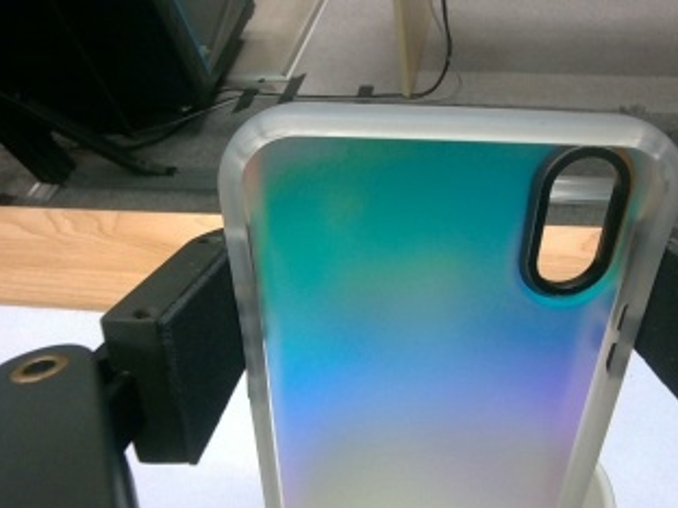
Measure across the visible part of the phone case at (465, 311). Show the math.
Physical size ≈ 7.5 cm
Edges: (240, 311), (644, 311)
Size in the image = 644 - 240 = 404 px
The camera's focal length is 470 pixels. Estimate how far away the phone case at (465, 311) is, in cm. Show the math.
Depth = focal length * physical size / size in the image = 470 * 7.5 / 404 = 8.7 cm
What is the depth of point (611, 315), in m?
0.09
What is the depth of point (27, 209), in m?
0.40
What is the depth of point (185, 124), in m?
1.48
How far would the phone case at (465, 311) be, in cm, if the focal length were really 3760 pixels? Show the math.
Depth = focal length * physical size / size in the image = 3760 * 7.5 / 404 = 69.8 cm
